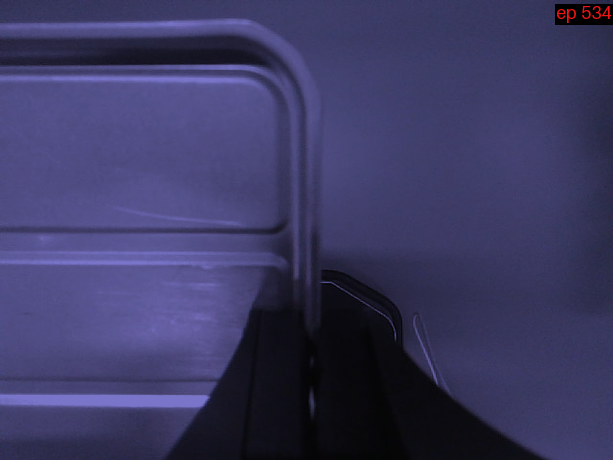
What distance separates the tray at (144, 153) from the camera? 4.7 inches.
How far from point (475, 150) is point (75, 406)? 35.7 inches.
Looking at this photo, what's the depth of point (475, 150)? 36.9 inches.
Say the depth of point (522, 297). 37.1 inches.
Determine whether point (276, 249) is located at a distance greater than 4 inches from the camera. Yep.
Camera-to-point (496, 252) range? 37.0 inches.
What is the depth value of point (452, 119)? 36.9 inches.
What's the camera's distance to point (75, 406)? 5.9 inches.
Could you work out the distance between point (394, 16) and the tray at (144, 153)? 35.7 inches.
